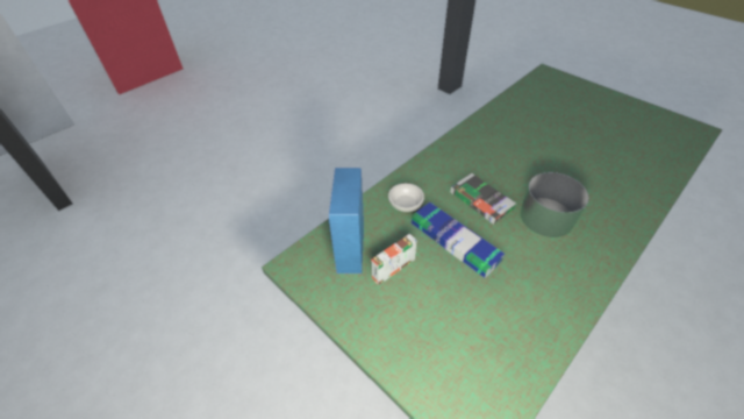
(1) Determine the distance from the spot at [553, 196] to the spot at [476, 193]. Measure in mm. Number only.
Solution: 211
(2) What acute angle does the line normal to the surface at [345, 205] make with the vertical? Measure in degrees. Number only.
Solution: 0
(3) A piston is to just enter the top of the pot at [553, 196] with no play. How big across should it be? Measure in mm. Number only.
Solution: 138
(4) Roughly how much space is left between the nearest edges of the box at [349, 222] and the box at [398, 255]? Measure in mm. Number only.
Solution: 28
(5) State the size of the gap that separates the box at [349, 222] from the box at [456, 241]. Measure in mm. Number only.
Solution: 124
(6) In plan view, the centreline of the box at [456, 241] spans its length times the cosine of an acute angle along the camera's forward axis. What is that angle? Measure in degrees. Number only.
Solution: 42
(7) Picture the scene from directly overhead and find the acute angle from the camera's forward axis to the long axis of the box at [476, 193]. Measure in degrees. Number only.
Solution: 38
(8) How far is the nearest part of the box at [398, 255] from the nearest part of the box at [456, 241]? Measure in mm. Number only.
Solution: 76
